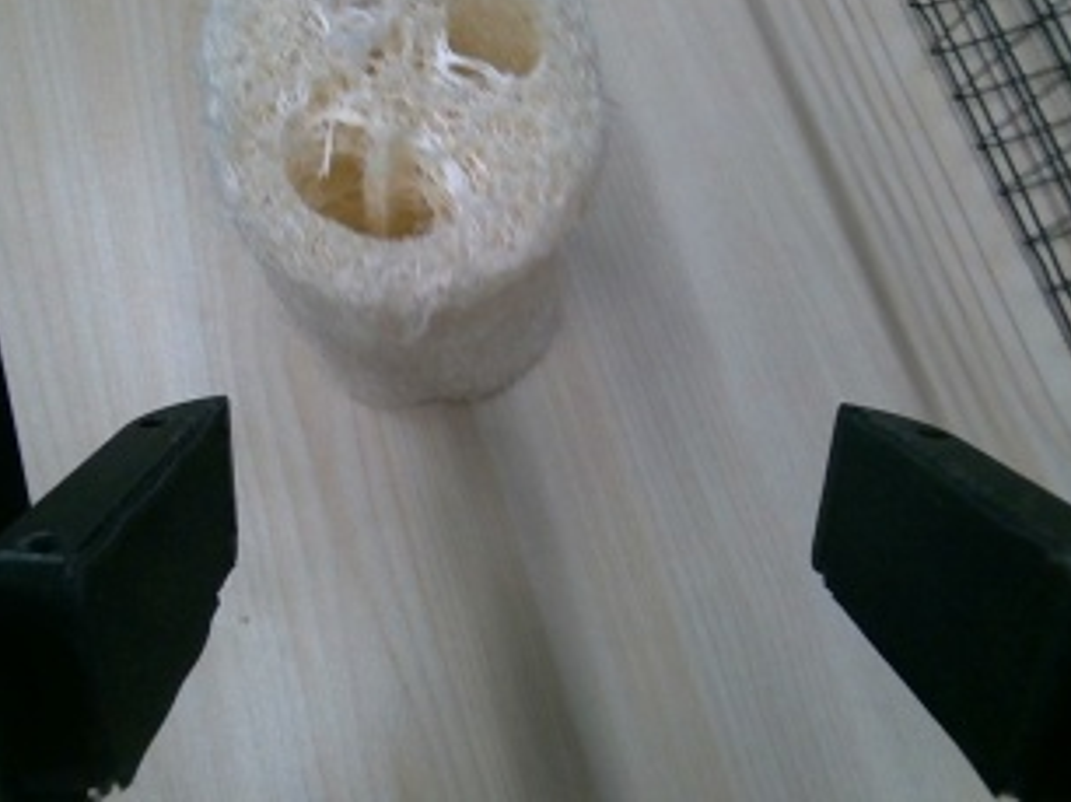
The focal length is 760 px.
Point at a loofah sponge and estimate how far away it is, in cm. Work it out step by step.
Location: (404, 82)
Edges: (222, 183), (589, 183)
Size in the image = 589 - 222 = 367 px
True size ≈ 5.2 cm
Depth = focal length · true size / size in the image = 760 · 5.2 / 367 = 10.8 cm
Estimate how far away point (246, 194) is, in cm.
10.5
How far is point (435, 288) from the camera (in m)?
0.105
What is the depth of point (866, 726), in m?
0.163
